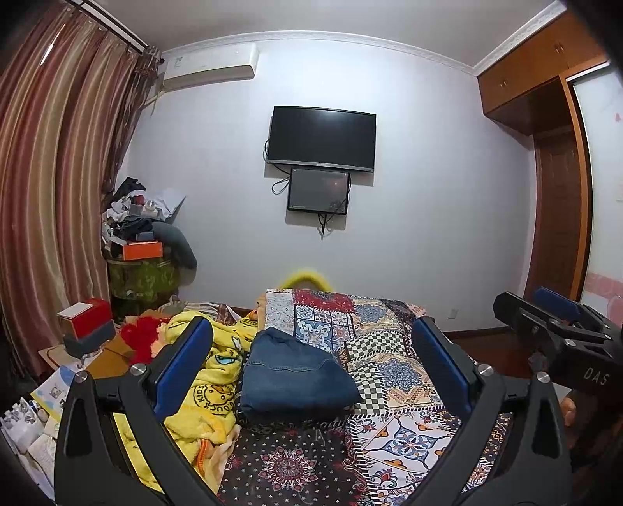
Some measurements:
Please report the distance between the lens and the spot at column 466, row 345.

roughly 1.68m

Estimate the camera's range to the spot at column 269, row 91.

roughly 1.53m

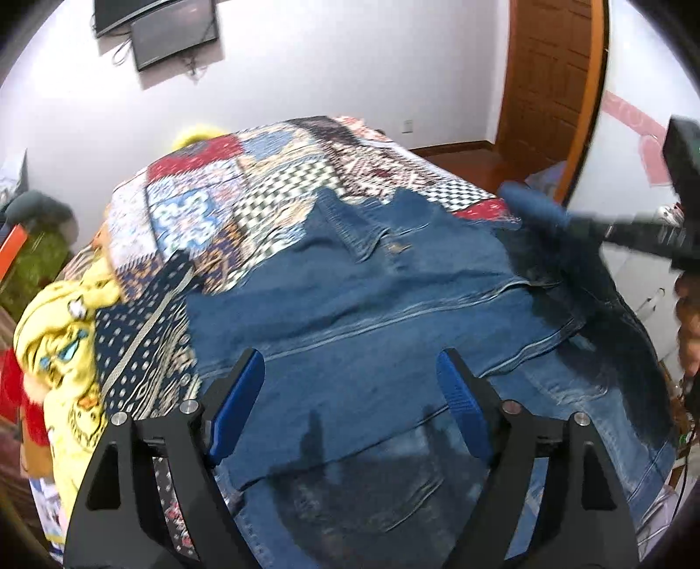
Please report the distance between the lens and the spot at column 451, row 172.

roughly 1.62m

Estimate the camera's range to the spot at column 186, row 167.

roughly 0.48m

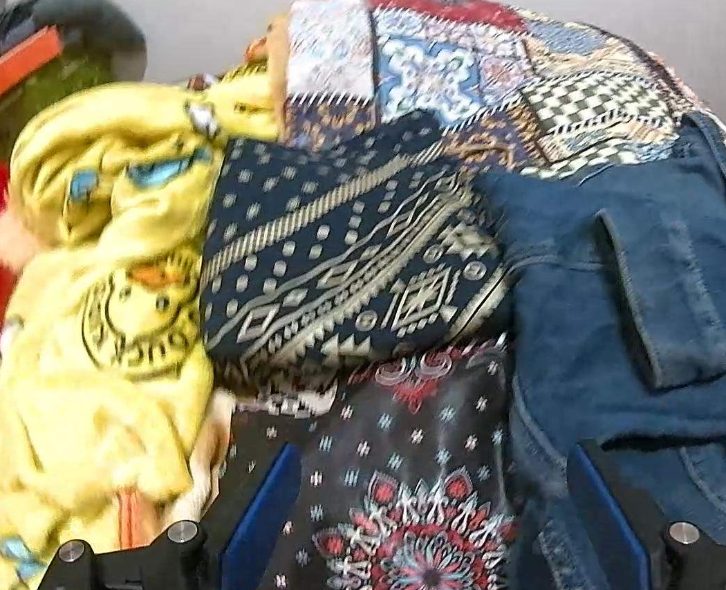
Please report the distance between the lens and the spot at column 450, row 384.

roughly 0.22m

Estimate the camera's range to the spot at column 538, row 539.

roughly 0.14m

